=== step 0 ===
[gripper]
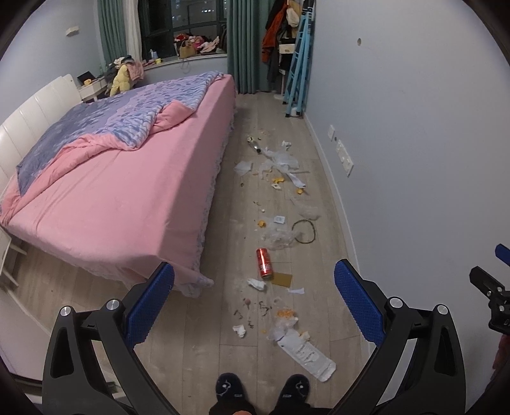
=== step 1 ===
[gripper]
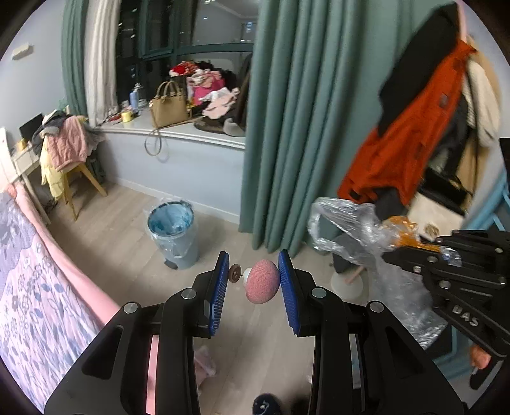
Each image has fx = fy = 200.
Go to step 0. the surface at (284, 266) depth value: 35.3 inches
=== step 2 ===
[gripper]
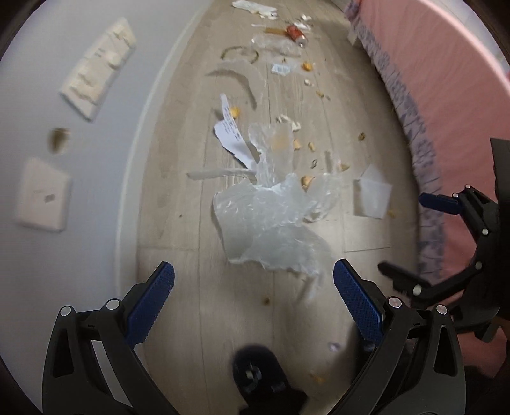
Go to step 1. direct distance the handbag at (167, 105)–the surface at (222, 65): 26.9 inches
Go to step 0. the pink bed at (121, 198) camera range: 24.3 inches
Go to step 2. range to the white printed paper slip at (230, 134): 18.9 inches
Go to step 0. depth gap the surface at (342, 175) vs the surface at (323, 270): 7.8 inches
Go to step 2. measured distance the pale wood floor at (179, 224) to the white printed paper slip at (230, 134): 10.1 inches
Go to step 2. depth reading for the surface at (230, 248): 16.0 inches
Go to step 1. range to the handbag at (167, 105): 38.6 inches
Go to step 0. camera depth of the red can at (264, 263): 34.4 inches
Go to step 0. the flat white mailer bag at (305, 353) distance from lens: 24.6 inches
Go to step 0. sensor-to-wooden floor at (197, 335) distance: 27.0 inches
